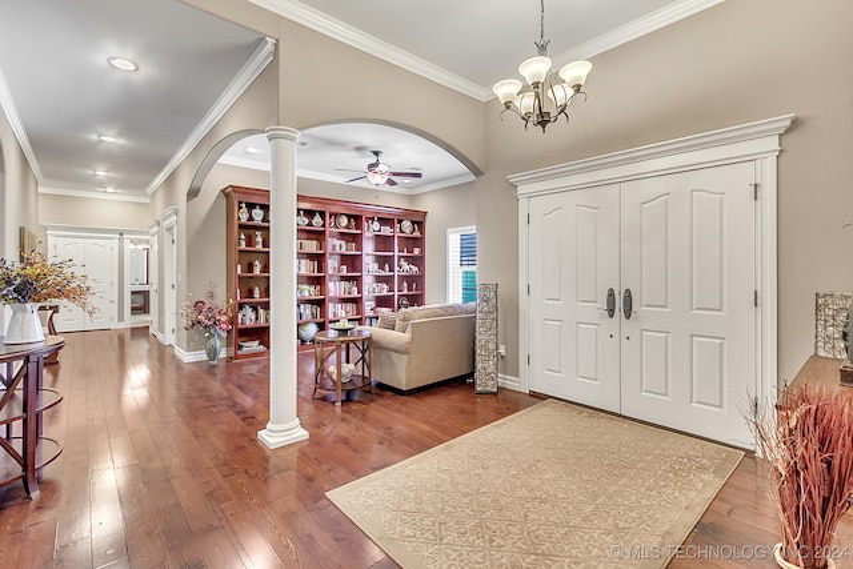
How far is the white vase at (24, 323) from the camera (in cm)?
254.7
